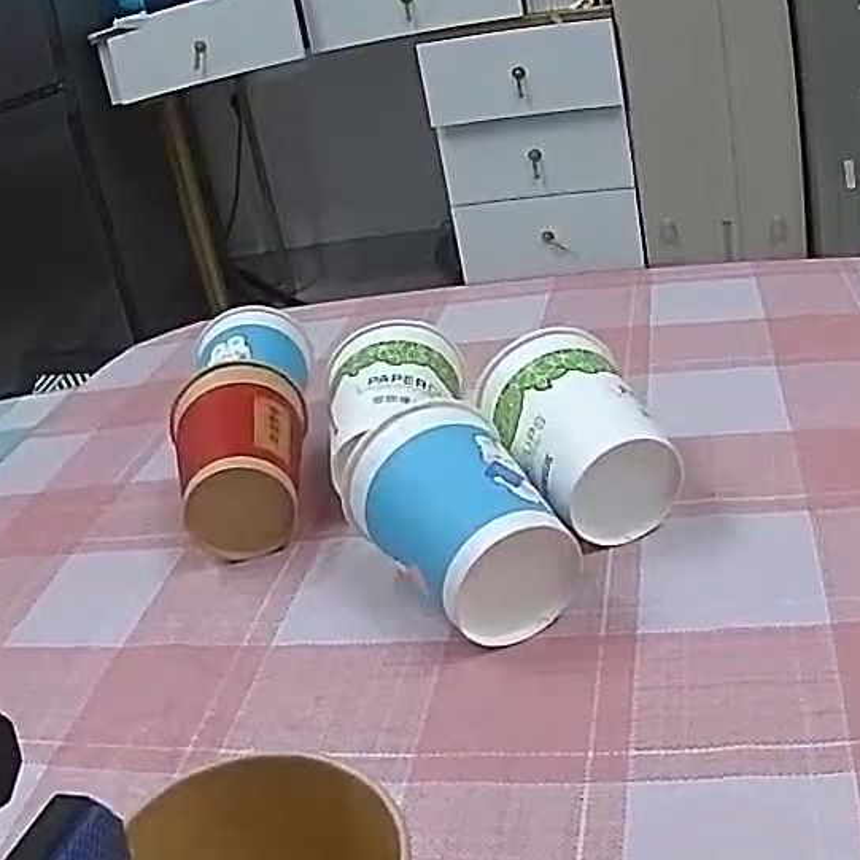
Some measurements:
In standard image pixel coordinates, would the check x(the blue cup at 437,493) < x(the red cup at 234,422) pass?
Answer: no
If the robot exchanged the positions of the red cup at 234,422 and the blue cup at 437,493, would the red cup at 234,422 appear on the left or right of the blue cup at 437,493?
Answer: right
